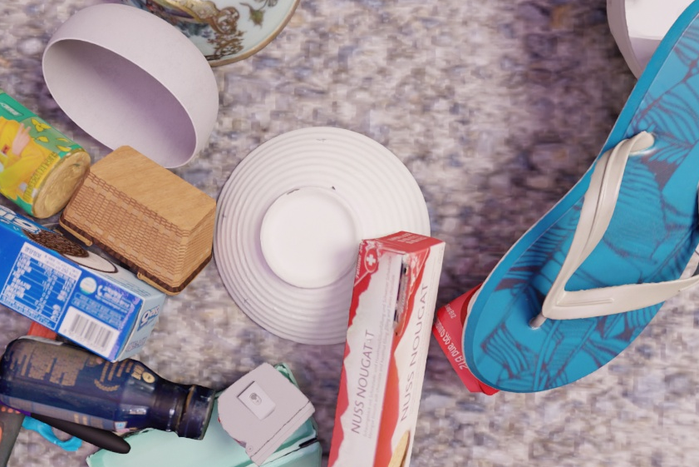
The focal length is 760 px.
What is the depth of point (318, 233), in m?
0.550
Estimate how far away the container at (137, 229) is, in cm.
59.2
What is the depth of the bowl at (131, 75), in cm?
57.7
